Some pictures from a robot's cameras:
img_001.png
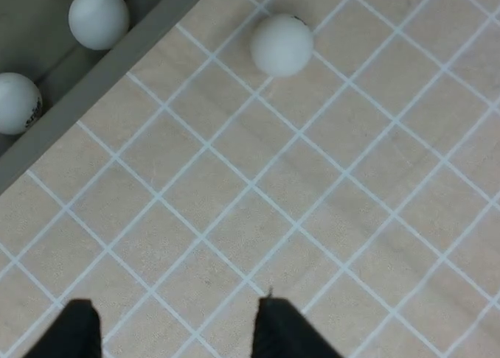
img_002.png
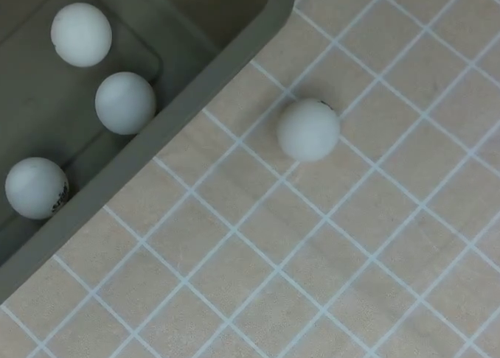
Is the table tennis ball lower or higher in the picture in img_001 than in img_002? higher
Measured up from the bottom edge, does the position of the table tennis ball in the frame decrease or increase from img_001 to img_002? decrease
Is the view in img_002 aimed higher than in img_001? yes
